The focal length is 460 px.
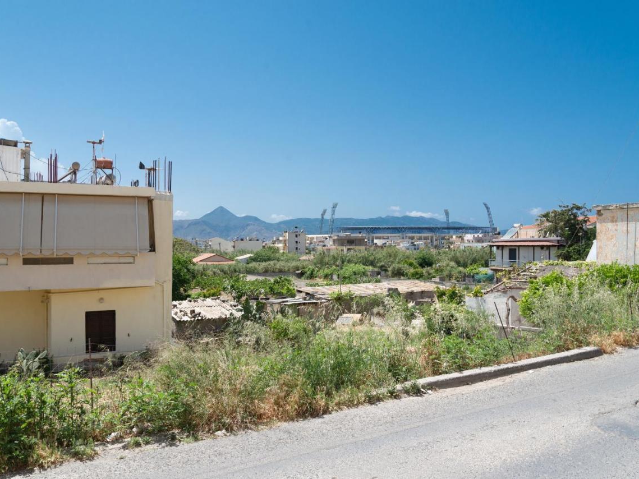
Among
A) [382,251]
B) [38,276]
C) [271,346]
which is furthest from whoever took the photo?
[382,251]

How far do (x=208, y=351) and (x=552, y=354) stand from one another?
4.68 meters

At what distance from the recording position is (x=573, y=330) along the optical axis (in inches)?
272

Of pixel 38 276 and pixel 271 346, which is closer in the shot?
pixel 271 346

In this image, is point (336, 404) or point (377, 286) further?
point (377, 286)

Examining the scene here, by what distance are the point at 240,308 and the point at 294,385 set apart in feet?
46.5

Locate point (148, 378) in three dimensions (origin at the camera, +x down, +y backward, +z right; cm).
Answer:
(146, -480, -180)

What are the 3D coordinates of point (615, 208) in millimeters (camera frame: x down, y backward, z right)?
(-960, -14651, 9327)

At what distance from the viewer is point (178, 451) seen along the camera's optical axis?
3747mm

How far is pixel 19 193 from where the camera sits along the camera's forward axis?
12307 millimetres

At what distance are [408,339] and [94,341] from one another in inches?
424

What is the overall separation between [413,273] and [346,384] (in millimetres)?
59343

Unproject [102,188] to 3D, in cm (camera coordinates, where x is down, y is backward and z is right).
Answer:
(-147, -1308, -624)

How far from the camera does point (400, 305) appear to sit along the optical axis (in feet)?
23.6

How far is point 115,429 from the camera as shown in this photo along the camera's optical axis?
3955 mm

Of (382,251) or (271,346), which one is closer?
(271,346)

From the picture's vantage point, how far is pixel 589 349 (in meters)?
6.49

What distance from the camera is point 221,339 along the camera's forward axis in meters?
6.65

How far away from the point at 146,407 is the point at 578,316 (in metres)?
6.22

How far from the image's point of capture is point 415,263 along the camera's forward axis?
2743 inches

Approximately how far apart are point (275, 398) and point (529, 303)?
854 centimetres

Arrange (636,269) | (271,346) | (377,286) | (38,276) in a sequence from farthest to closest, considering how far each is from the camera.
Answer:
(377,286)
(38,276)
(636,269)
(271,346)

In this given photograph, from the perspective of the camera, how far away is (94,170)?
15.1m
